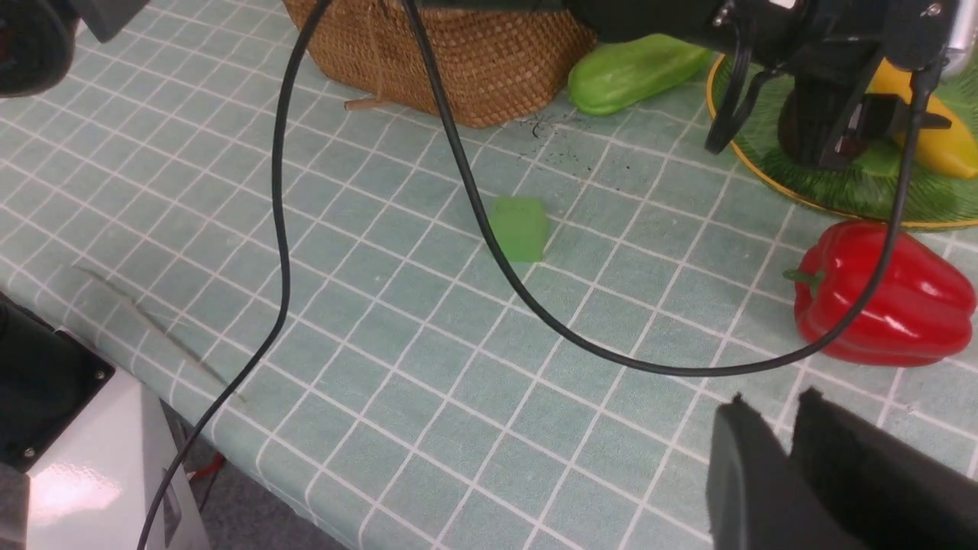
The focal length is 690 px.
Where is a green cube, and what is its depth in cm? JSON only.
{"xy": [520, 227], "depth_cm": 48.5}
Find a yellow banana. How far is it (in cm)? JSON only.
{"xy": [935, 144], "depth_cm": 45.4}
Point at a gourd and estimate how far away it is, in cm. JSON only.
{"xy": [634, 68], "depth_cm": 53.0}
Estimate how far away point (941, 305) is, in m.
0.370
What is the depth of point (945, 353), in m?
0.375
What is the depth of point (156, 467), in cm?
54.7
